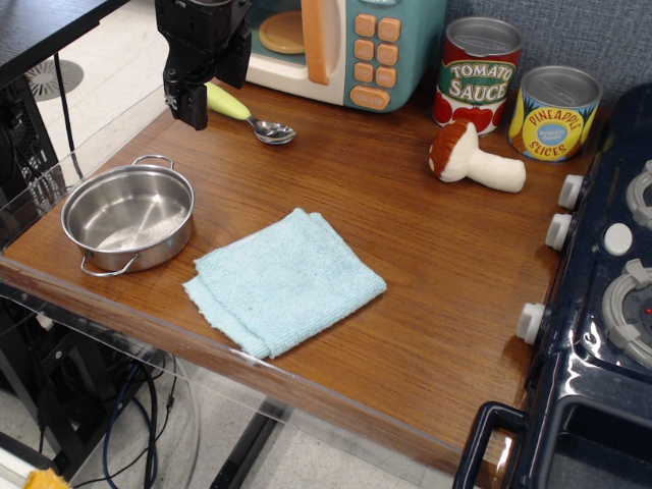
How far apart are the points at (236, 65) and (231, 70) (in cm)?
0.9
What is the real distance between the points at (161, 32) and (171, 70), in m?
0.037
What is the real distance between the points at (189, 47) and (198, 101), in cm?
3.7
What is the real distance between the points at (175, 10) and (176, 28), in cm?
1.5
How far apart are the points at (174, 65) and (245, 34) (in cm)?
7.3
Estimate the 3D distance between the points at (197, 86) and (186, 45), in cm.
2.9
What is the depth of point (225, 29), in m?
0.433
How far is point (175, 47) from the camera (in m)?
0.434
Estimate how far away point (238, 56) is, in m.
0.483
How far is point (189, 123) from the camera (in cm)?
48.0
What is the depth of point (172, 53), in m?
0.431
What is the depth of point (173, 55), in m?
0.430
